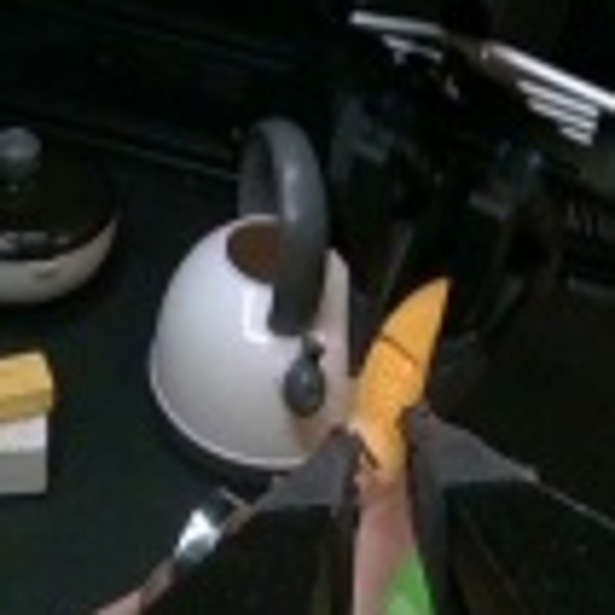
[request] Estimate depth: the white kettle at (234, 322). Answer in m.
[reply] ~0.448 m.
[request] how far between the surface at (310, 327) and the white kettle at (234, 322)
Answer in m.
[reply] ~0.037 m.
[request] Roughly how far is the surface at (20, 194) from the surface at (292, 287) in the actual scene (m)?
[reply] ~0.191 m.
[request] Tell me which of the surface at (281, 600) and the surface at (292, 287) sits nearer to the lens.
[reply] The surface at (281, 600).
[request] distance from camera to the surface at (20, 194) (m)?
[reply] ~0.529 m.
